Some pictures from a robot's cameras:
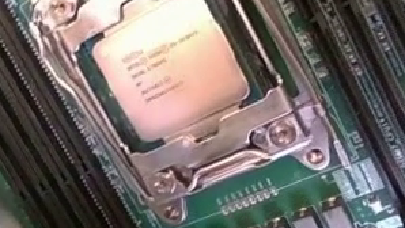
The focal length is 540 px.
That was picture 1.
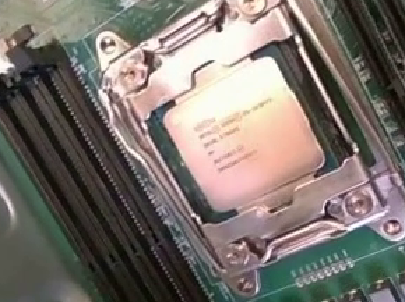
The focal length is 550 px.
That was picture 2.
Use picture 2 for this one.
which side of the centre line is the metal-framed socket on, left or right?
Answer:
right
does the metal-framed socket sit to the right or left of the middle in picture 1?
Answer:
right
